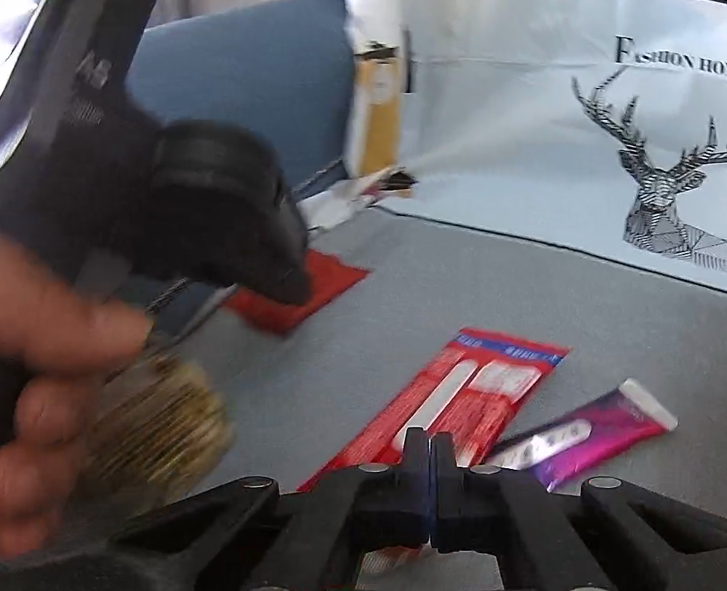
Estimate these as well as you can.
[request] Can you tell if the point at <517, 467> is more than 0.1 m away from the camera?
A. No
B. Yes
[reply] B
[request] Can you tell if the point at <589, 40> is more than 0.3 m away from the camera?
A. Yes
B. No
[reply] A
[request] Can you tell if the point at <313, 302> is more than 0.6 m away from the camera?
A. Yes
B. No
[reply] B
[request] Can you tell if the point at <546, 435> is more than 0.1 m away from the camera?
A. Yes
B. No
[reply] A
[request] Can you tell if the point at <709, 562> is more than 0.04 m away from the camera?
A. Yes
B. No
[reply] A
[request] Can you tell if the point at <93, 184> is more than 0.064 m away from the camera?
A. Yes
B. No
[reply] A
